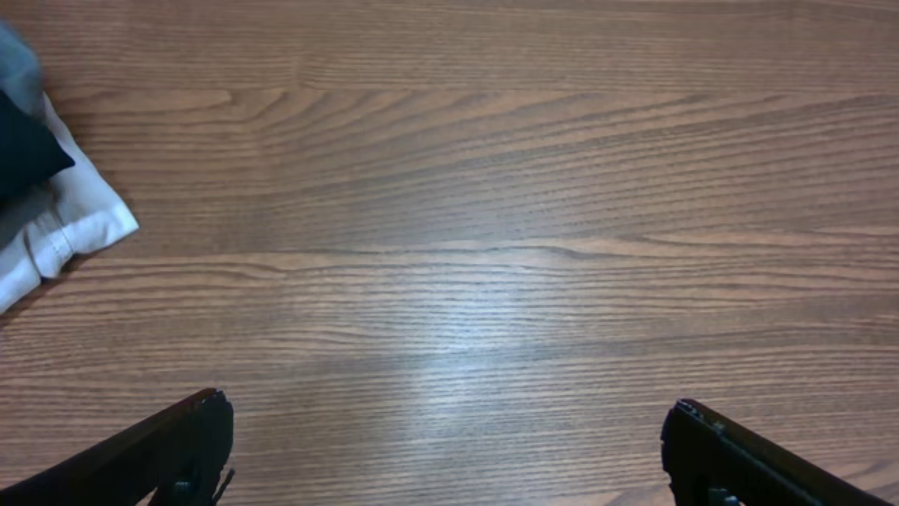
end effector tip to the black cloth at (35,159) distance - 23.6 cm
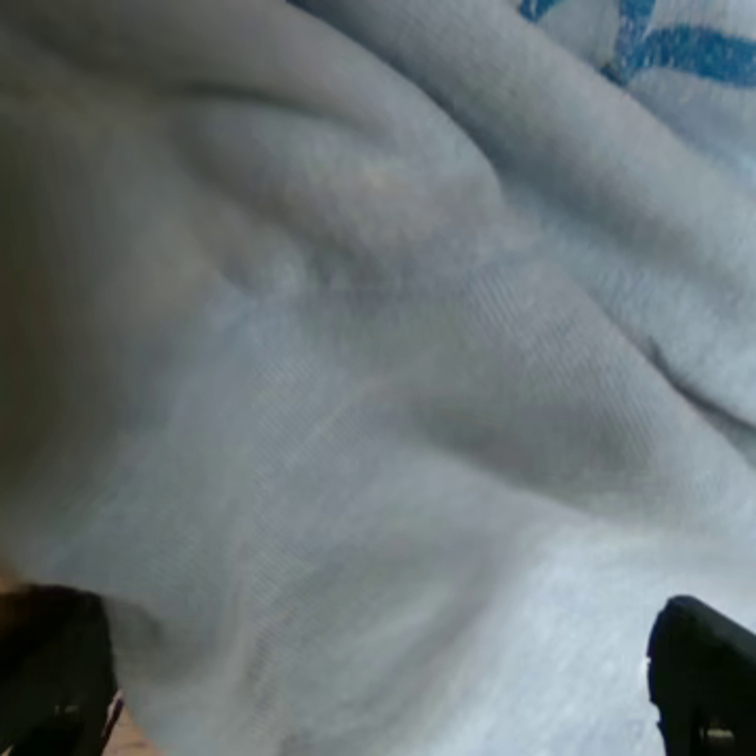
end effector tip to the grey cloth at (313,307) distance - 4.4 cm
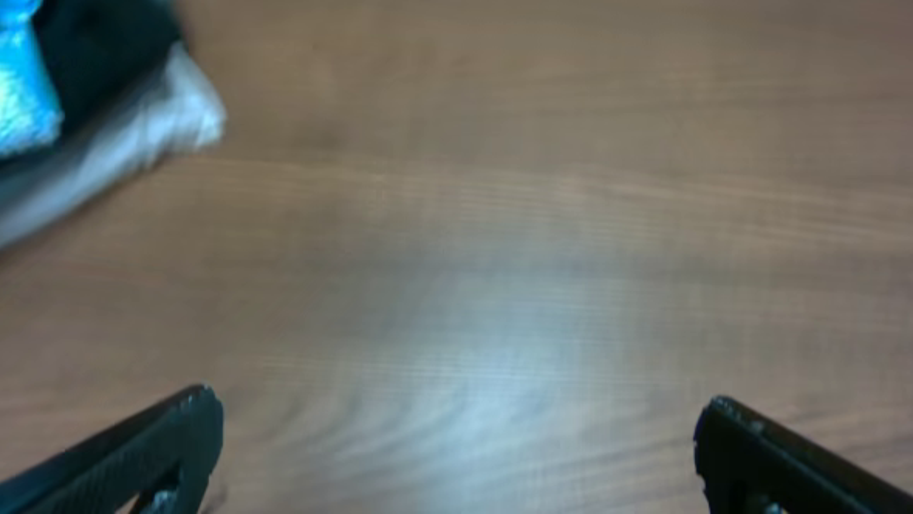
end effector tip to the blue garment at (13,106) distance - 27.2 cm
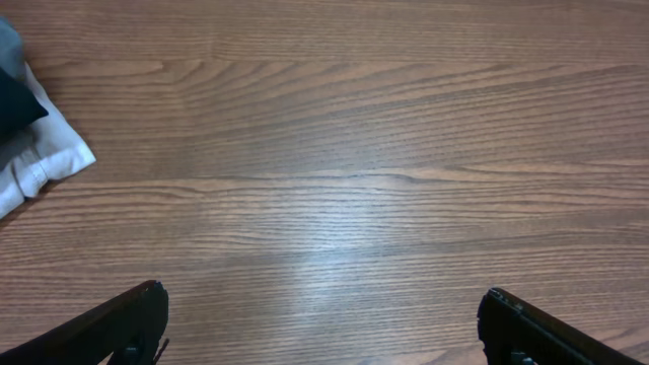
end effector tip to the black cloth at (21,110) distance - 23.8 cm
